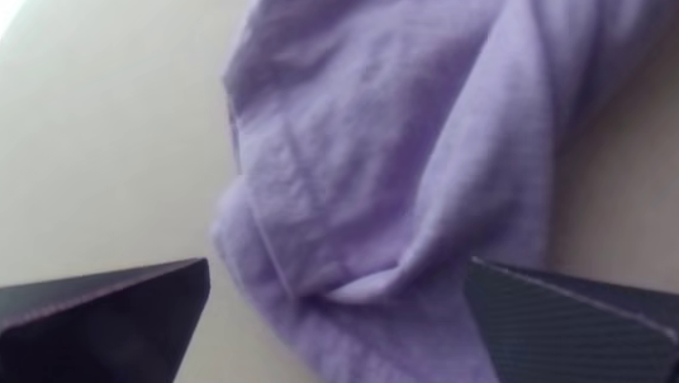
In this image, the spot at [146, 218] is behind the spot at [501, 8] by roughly 4.6 cm.
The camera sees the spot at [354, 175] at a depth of 15.0 cm.
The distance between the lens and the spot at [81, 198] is 21.5 cm.
